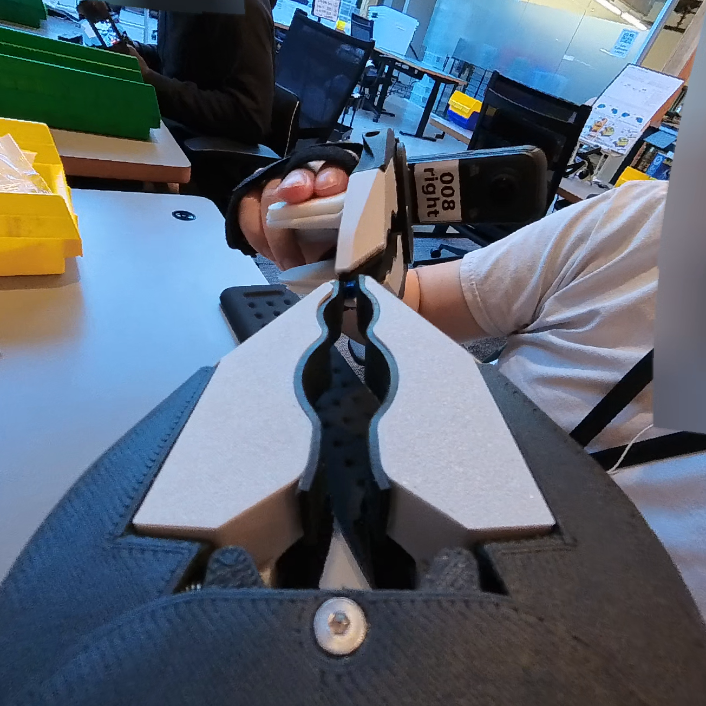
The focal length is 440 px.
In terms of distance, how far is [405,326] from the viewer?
0.108m

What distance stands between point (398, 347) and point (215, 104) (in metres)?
1.109

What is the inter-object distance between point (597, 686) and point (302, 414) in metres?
0.055

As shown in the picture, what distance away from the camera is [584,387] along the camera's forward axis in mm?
387

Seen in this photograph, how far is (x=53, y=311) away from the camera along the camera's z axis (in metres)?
0.448

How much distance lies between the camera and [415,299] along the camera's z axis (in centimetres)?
48.4

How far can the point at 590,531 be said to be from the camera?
6.5 cm

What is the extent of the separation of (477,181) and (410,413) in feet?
0.732

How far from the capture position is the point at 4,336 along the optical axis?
0.408m

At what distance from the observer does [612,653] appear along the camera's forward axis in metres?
0.053

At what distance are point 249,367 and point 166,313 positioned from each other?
44.7 cm

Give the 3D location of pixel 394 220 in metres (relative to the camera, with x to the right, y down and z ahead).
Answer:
(0.025, -0.078, 0.247)

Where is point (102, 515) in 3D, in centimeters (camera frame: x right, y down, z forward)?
(-3.8, 2.4, 6.8)

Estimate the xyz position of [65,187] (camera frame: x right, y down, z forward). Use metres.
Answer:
(-0.363, -0.212, 0.537)

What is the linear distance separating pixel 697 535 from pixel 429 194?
0.300 metres

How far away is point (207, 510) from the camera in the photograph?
0.225ft

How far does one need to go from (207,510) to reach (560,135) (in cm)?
192.8

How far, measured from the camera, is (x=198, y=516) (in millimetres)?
68
